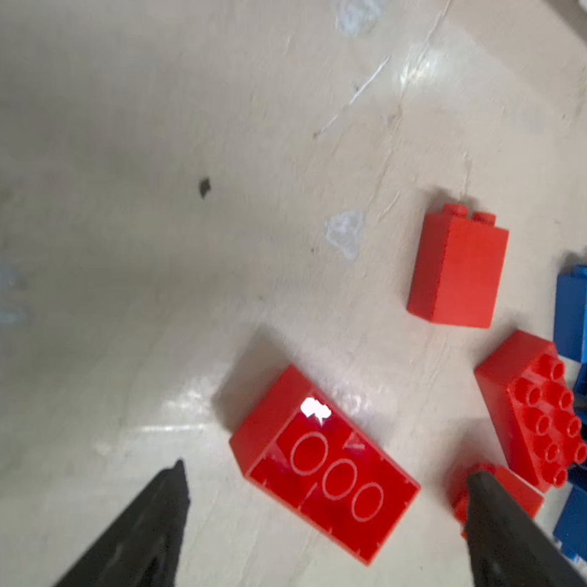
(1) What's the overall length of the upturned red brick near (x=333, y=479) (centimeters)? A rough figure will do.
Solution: Probably 7 centimeters.
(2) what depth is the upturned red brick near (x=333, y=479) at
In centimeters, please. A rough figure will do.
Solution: Roughly 14 centimeters.
